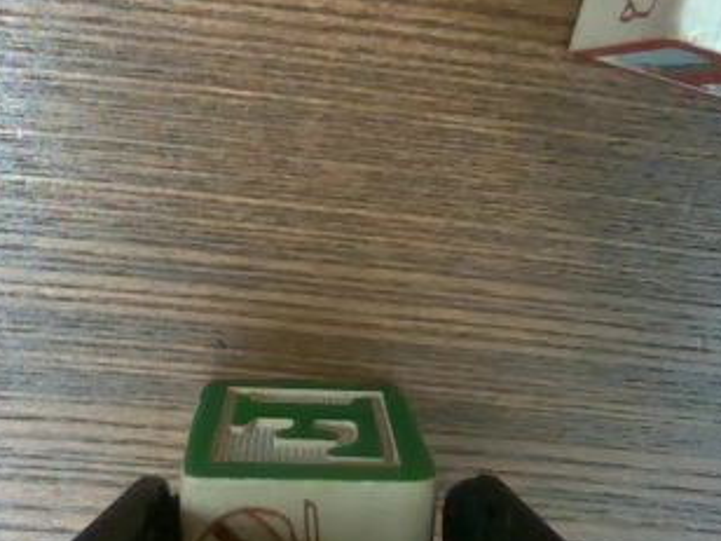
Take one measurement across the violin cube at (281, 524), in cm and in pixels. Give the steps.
Real span ≈ 2.8 cm
Edges: (183, 524), (431, 524)
Span in pixels = 431 - 183 = 248 px
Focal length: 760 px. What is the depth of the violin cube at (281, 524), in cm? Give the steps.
Distance from the camera = focal length × real span / span in pixels = 760 × 2.8 / 248 = 8.6 cm
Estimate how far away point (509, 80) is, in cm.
11.0
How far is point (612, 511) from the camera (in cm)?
12.3
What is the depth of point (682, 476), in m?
0.122
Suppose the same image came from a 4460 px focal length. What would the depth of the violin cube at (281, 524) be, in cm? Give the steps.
Distance from the camera = focal length × real span / span in pixels = 4460 × 2.8 / 248 = 50.4 cm
